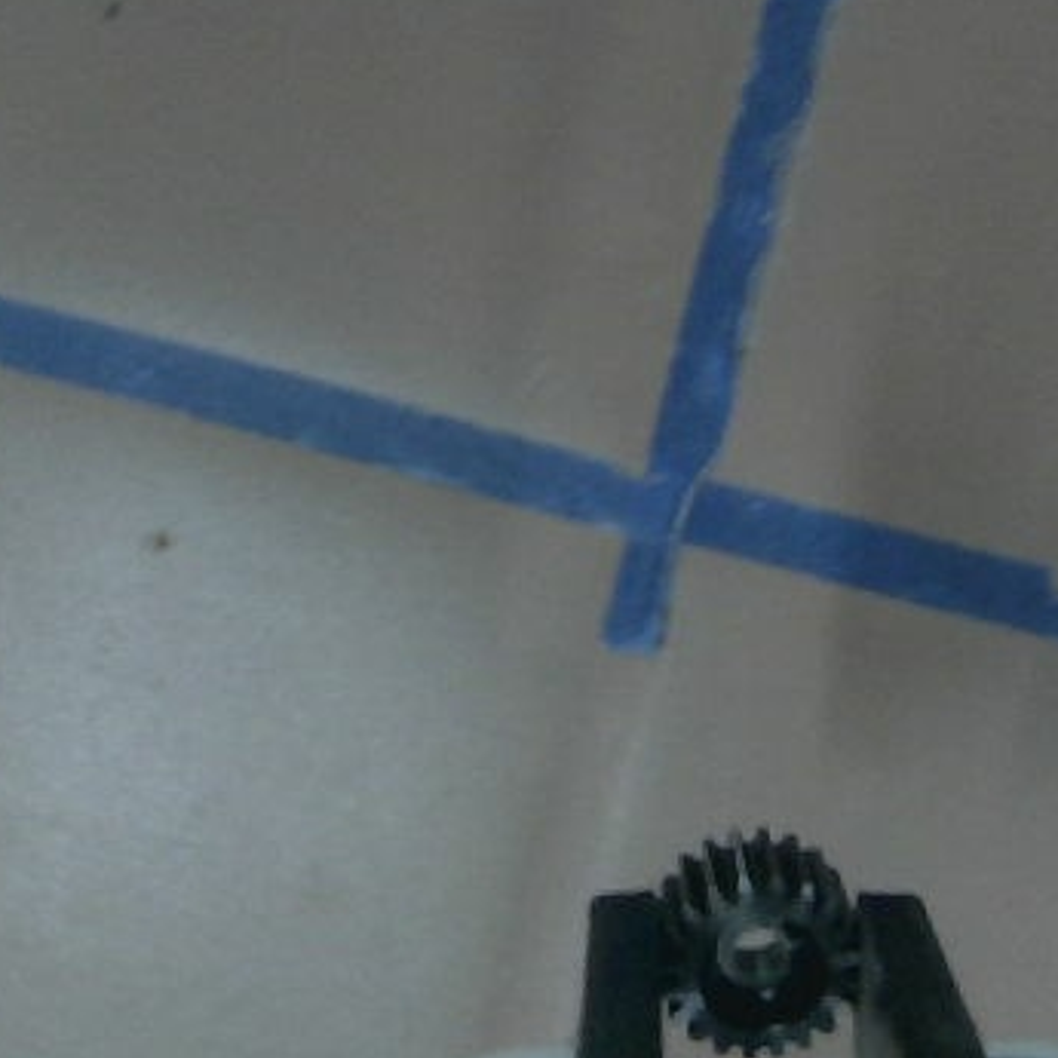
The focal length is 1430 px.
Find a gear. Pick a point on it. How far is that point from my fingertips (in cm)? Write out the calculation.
Where the fingertips would meet: pixel (755, 986), depth ≈ 16.0 cm
Gear: pixel (755, 909), depth ≈ 15.3 cm
Ahead = object depth − fingertip depth = 15.3 − 16.0 = -0.7 cm
Right of the fingertips ≈ 0.0 cm
Down from the fingertips ≈ -1.1 cm
Straight-line distance = √(ahead² + right² + down²) = √((-0.7)² + 0.0² + (-1.1)²) = 1.3 cm
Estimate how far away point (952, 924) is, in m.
0.21
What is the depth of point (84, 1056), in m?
0.22
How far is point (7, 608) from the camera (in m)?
0.21
